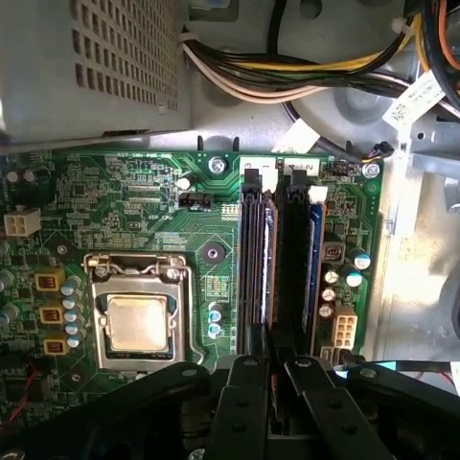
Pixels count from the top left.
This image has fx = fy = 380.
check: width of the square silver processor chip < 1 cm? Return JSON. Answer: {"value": false}
